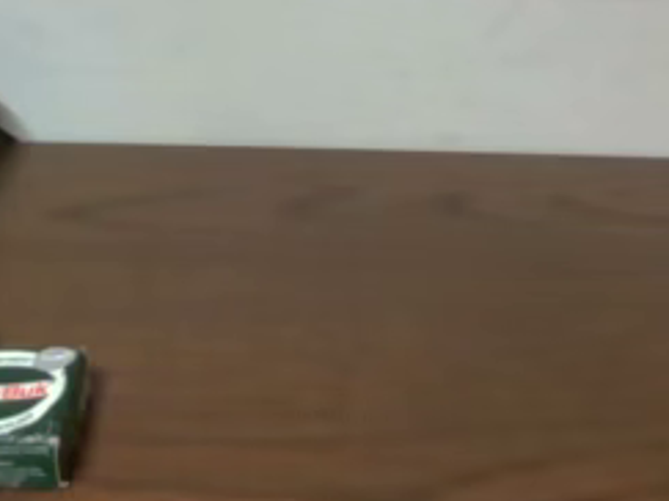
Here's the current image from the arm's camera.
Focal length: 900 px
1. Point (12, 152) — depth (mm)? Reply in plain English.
593 mm.
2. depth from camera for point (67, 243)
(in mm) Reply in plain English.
Estimated at 490 mm.
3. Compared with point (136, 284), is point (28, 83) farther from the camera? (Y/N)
Y
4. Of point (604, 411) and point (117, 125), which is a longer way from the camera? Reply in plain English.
I'd go with point (117, 125).
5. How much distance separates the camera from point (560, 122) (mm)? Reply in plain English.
Around 614 mm.
